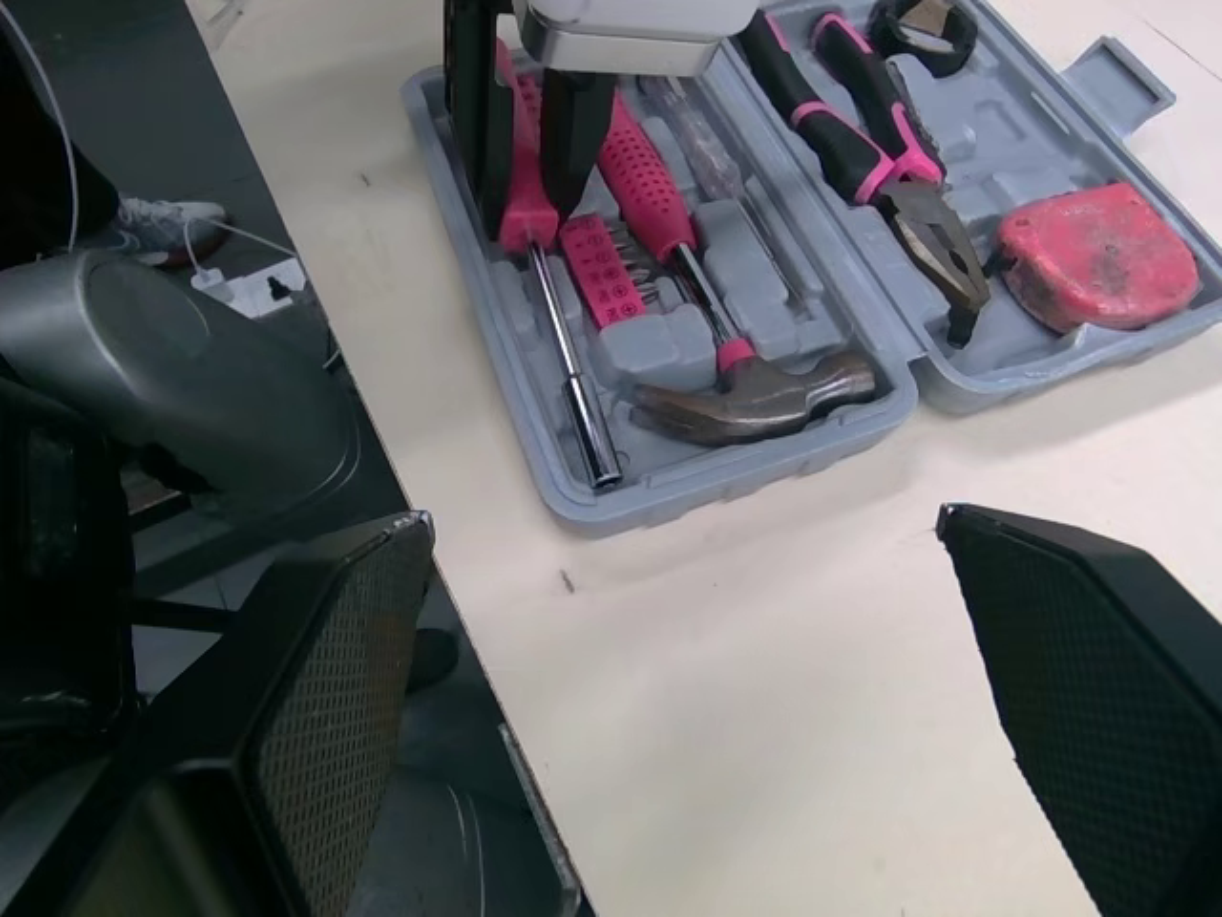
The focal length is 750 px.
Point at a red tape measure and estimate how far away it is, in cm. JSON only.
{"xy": [1098, 255], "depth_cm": 24.9}
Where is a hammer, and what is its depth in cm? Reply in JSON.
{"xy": [755, 405], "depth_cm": 22.9}
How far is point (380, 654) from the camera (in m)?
0.082
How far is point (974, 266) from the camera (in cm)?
25.5
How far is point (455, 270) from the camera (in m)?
0.266
